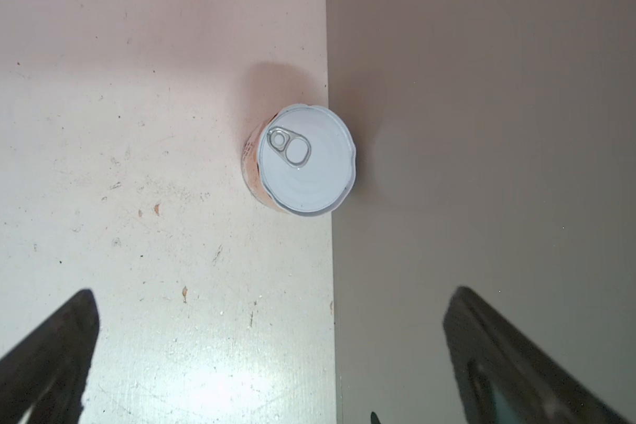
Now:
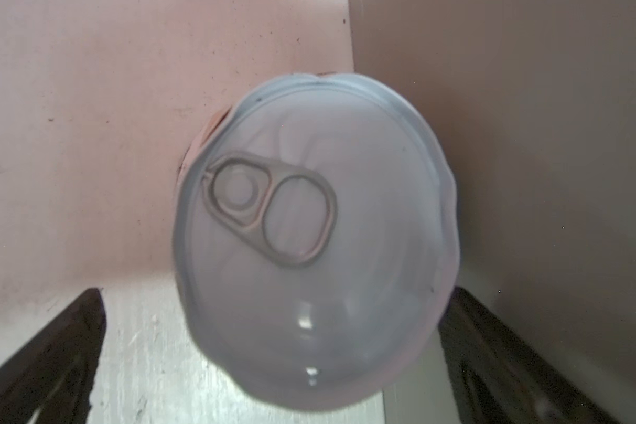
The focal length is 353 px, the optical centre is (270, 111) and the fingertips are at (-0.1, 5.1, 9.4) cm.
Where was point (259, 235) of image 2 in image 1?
[284, 154]
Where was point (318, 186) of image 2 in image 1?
[305, 140]
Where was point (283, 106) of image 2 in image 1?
[295, 113]
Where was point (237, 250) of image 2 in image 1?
[276, 158]
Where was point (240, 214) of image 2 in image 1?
[278, 147]
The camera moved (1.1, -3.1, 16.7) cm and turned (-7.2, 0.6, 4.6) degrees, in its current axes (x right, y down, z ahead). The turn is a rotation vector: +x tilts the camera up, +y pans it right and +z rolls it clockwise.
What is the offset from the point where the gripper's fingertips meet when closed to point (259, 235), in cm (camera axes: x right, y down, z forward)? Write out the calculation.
Same point in image 1: (284, 154)
Lens distortion: small
With the camera's turn undone = (284, 154) rotated by (7.2, -0.6, -4.6) degrees = (282, 108)
Shift in y = 108 - 235 = -127 px
Pixels from centre = 108 - 111 = -3 px
Depth = (focal length × move down - pixels from centre × move ahead) / shift = (353 × (-3.1) - (-3) × 16.7) / (-127) = (-1094.3 - (-50.1)) / (-127) = -1044.2 / (-127) = 8.2 cm
Right of the camera ≈ -0.3 cm
Down from the camera ≈ 2.7 cm
Offset = (right, down, depth) - fingertips = (-0.3, 2.7, 8.2) - (-0.1, 5.1, 9.4) = (-0.2, -2.4, -1.2) cm
Is that point where the fingertips would close? no
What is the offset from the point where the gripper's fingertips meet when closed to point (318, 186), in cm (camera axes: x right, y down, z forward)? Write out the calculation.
Same point in image 1: (305, 140)
Lens distortion: small
With the camera's turn undone = (305, 140) rotated by (7.2, -0.6, -4.6) degrees = (302, 93)
Shift in y = 93 - 186 = -93 px
Pixels from centre = 93 - 111 = -18 px
Depth = (focal length × move down - pixels from centre × move ahead) / shift = (353 × (-3.1) - (-18) × 16.7) / (-93) = (-1094.3 - (-300.6)) / (-93) = -793.7 / (-93) = 8.5 cm
Right of the camera = (x - centre x) × depth / focal length = (318 - 270) × 8.5 / 353 = 1.2 cm
Down from the camera = (y - centre y) × depth / focal length = (186 - 111) × 8.5 / 353 = 1.8 cm
Offset = (right, down, depth) - fingertips = (1.2, 1.8, 8.5) - (-0.1, 5.1, 9.4) = (1.3, -3.3, -0.9) cm
Is that point where the fingertips would close? no
